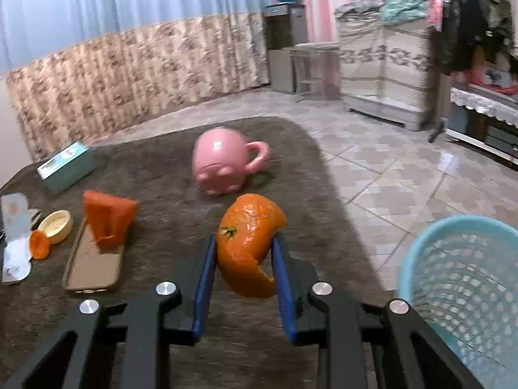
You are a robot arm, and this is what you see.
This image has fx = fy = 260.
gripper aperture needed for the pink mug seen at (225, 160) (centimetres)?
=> 8.7
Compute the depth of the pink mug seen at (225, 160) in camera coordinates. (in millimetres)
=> 324
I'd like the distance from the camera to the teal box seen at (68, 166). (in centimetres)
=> 40.8
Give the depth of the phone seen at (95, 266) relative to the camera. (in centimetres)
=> 24.8
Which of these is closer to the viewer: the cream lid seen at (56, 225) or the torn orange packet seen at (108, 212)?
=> torn orange packet
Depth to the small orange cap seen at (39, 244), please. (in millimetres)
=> 266
